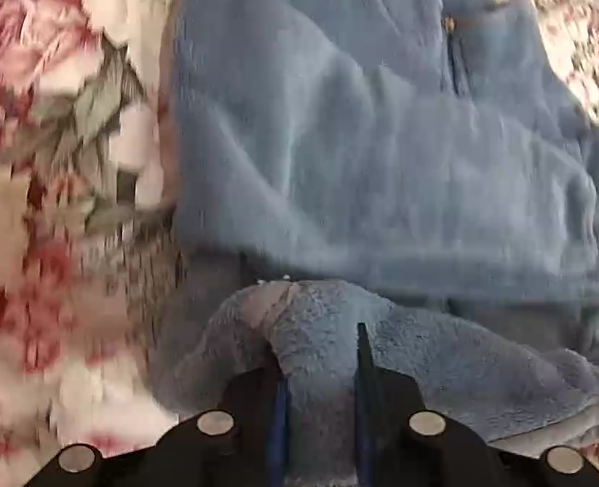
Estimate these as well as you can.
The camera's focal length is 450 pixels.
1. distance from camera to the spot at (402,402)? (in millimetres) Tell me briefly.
About 86 mm.
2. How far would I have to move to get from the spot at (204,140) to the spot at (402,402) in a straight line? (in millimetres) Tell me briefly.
Roughly 153 mm in a straight line.
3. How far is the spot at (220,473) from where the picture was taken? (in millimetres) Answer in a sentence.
That's 69 mm.
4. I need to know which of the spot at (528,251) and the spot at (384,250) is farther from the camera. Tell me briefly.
The spot at (528,251), I'd say.
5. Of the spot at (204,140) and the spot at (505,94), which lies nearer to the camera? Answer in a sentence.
It looks like the spot at (204,140) is nearer.
